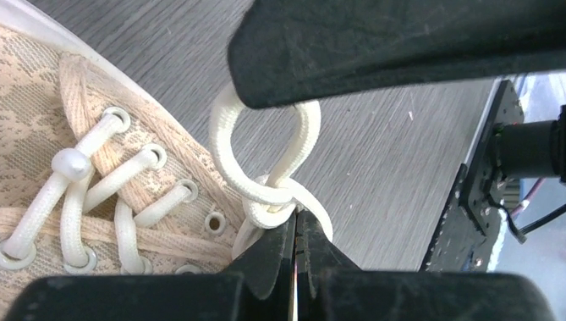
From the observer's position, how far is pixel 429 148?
0.34 m

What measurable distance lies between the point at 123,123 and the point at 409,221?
25.5 centimetres

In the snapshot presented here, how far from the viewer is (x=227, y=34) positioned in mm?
207

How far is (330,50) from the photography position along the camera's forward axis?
6.2cm

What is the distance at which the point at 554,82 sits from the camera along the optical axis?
59.7cm

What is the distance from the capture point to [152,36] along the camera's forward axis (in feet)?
0.59

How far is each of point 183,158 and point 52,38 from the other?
0.173 feet

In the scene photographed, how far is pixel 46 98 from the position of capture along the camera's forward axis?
0.388 feet

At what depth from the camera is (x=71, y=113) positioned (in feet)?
0.37

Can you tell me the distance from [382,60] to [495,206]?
406mm

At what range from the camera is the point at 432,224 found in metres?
0.33

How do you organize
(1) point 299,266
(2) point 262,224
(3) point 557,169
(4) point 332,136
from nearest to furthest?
(1) point 299,266
(2) point 262,224
(4) point 332,136
(3) point 557,169

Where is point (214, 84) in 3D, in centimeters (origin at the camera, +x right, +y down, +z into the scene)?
(-3.7, -4.1, 20.0)

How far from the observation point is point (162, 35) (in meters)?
0.18

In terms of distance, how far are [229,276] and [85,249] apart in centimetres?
9.2

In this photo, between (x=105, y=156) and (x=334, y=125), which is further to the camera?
(x=334, y=125)

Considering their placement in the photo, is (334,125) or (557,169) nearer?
(334,125)

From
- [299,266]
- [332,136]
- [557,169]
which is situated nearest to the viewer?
[299,266]

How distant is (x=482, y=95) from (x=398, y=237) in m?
0.23

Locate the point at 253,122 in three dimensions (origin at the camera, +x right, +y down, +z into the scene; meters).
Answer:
(-0.017, -0.022, 0.215)

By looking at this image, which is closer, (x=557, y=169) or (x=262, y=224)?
(x=262, y=224)

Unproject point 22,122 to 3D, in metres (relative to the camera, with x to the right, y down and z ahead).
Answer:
(-0.082, -0.012, 0.119)

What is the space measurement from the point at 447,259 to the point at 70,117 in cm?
34.1
